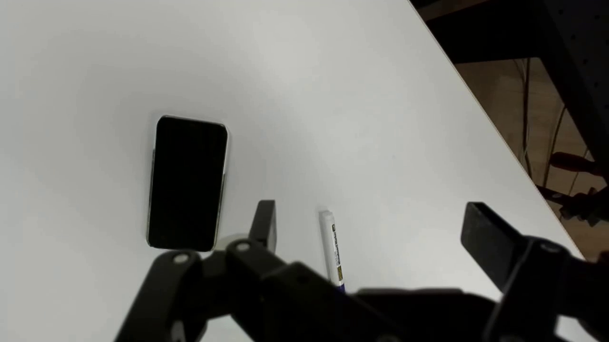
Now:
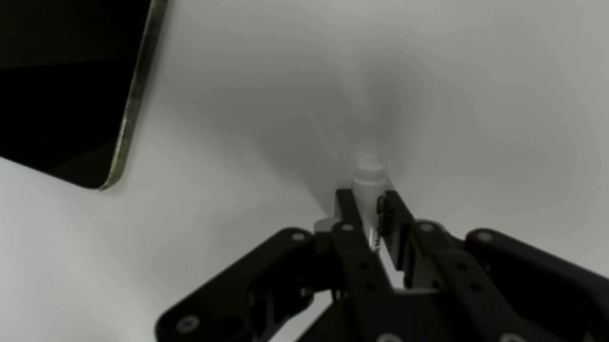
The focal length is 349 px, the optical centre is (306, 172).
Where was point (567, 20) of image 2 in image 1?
[366, 144]
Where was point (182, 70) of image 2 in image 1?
[234, 196]
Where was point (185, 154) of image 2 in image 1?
[241, 226]
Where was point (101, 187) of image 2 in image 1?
[210, 250]
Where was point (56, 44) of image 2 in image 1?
[186, 200]
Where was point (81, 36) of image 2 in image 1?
[196, 195]
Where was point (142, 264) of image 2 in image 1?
hidden
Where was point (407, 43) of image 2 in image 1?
[314, 165]
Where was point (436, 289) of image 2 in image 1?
on the gripper
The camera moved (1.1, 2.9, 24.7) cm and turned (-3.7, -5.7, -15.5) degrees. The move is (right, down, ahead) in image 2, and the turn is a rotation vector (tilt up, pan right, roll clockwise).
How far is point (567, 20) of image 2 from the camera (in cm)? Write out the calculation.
Same point in image 1: (366, 144)
Lens distortion: small
With the camera's turn undone = (366, 144) rotated by (3.7, 5.7, 15.5) degrees = (411, 143)
Disparity in x = 411 - 567 = -156 px
Pixels from centre = 411 - 306 = 105 px
Depth = (focal length * move right - pixels from centre * move ahead) / disparity = (349 * 1.1 - 105 * 24.7) / (-156) = (383.9 - 2593.5) / (-156) = -2209.6 / (-156) = 14.2 cm
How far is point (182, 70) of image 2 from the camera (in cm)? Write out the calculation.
Same point in image 1: (234, 196)
Lens distortion: small
With the camera's turn undone = (234, 196) rotated by (3.7, 5.7, 15.5) degrees = (269, 158)
Disparity in y = 158 - 70 = 88 px
Pixels from centre = 158 - 172 = -14 px
Depth = (focal length * move down - pixels from centre * move ahead) / disparity = (349 * 2.9 - (-14) * 24.7) / 88 = (1012.1 - (-345.8)) / 88 = 1357.9 / 88 = 15.4 cm
